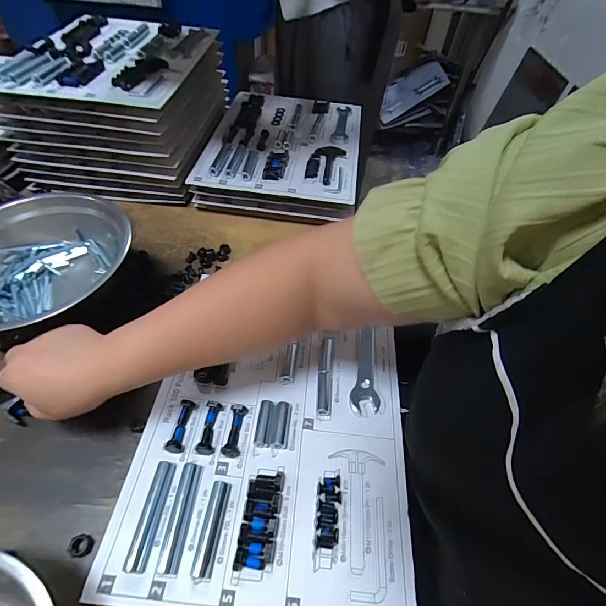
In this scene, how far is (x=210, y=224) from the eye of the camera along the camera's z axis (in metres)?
0.612

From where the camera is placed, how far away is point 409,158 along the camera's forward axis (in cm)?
220.1

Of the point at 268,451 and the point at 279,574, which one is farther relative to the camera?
the point at 268,451

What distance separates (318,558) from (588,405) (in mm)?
259

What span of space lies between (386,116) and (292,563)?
2293 mm

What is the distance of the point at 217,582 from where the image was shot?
305mm

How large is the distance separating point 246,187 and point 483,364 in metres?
0.467

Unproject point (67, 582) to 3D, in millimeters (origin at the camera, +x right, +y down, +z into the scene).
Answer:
(-200, 237, 300)

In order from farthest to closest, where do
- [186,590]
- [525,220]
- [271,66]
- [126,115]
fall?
[271,66] > [126,115] > [186,590] > [525,220]

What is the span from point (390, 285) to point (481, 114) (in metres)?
2.112

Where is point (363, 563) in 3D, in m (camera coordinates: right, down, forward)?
(0.055, 0.235, 0.319)

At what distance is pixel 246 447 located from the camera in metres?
0.378

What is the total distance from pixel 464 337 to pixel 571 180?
0.127 meters

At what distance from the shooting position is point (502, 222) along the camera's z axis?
0.182 metres

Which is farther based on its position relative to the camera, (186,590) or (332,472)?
(332,472)

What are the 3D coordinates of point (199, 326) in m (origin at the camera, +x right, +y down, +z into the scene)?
(-0.094, 0.021, 0.320)

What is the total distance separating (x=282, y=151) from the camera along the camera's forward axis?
0.651m

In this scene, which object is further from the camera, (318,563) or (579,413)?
(318,563)

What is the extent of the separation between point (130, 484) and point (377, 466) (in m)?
0.251

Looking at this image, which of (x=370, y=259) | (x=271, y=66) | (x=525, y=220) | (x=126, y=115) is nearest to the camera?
(x=525, y=220)

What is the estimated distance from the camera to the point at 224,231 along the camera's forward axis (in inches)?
23.64

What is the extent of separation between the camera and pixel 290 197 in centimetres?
57.9

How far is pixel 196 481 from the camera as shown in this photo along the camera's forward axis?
0.352m
